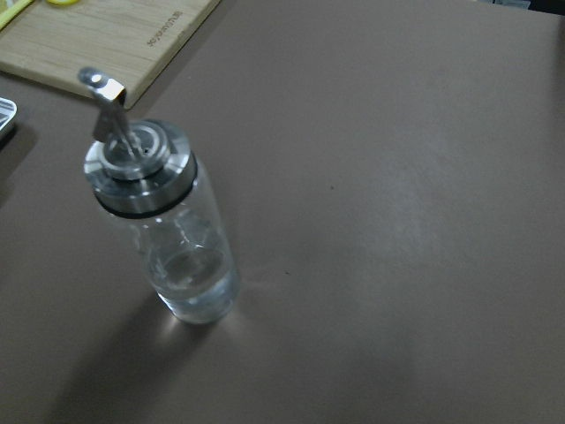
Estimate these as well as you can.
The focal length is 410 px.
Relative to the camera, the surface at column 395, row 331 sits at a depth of 31 centimetres.
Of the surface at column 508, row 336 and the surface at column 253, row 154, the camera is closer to the surface at column 508, row 336.
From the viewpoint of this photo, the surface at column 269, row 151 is 40 centimetres away.
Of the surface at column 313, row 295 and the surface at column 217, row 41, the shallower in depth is the surface at column 313, row 295.
